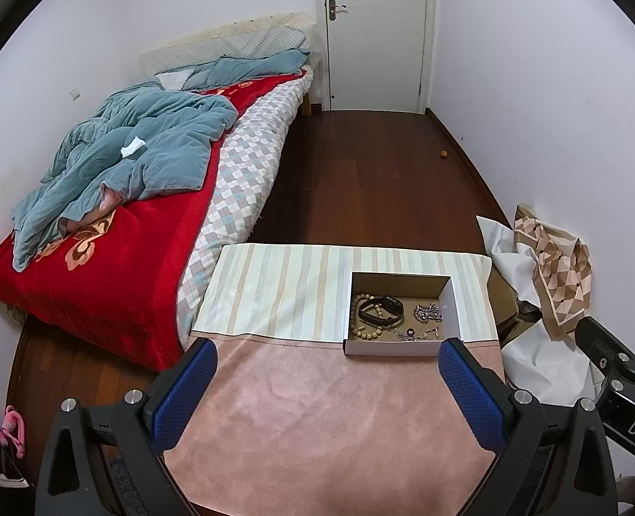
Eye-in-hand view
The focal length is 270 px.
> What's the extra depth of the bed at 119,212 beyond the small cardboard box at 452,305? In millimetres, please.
The front-to-back separation from the small cardboard box at 452,305 back to the bed at 119,212 is 225 millimeters.
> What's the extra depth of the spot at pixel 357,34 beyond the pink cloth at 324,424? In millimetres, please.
The front-to-back separation from the pink cloth at 324,424 back to the spot at pixel 357,34 is 1224 millimeters.
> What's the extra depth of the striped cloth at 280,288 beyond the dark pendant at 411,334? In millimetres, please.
The front-to-back separation from the dark pendant at 411,334 back to the striped cloth at 280,288 is 82 millimeters.
